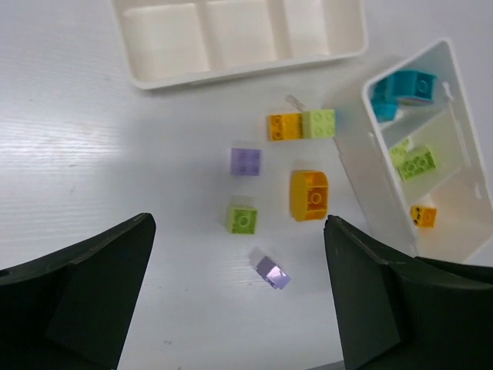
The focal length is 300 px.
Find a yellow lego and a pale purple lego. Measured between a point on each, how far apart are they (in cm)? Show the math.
Yellow lego: at (309, 204), depth: about 37.6 cm
Pale purple lego: at (245, 159), depth: about 35.1 cm
Difference across the image: about 9.5 cm
Depth difference = 37.6 - 35.1 = 2.5 cm
Total distance = sqrt(difference across the image^2 + depth difference^2) = sqrt(9.5^2 + 2.5^2) = 9.8 cm
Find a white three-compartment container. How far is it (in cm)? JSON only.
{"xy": [179, 42], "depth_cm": 32.4}
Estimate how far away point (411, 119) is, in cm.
41.6
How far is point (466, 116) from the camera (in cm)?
37.3
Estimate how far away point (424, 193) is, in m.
0.40
